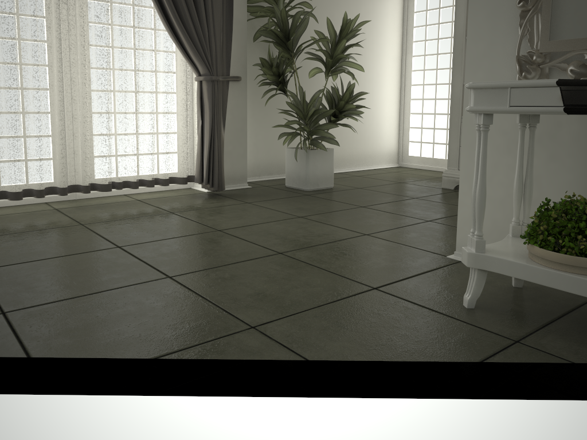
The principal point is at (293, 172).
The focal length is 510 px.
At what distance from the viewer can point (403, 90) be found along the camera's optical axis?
6.15 m

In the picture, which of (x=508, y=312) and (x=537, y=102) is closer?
(x=537, y=102)

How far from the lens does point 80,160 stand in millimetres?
3567

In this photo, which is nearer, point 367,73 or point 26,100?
point 26,100

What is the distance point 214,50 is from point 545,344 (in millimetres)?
3080

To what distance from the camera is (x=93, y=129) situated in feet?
11.9

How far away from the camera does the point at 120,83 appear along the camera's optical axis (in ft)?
12.0

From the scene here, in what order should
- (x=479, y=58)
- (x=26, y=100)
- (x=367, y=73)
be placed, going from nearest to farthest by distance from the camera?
(x=479, y=58), (x=26, y=100), (x=367, y=73)

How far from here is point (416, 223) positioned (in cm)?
318

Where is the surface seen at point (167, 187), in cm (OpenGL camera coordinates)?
(-107, -13, -432)

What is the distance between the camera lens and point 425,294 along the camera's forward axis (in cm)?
196

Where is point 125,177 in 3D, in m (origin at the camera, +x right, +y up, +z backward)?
(-1.26, -0.04, -3.80)

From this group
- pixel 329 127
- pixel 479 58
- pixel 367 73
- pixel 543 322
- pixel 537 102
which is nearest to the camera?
pixel 537 102

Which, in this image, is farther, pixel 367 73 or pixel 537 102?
pixel 367 73

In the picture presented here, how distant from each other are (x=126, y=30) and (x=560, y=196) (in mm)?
3046

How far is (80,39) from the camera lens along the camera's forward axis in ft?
11.3

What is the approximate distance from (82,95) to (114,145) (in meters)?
0.43

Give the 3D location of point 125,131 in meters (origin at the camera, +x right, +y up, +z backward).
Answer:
(-1.25, 0.30, -3.76)

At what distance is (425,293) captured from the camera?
6.44ft

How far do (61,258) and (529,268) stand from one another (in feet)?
6.56

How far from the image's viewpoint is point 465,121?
92.6 inches

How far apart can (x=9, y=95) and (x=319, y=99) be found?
233cm

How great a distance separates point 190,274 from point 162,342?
64 cm
